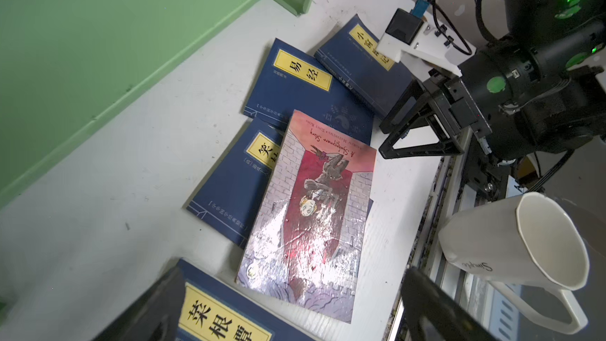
The span of the red-and-grey book @ [299, 265] from edge to edge is 5.0 inches.
The estimated distance from the navy book @ [295, 82] to the red-and-grey book @ [299, 265] is 9.0 inches.
Of the navy book @ [295, 82] and the red-and-grey book @ [299, 265], the one farther from the camera is the navy book.
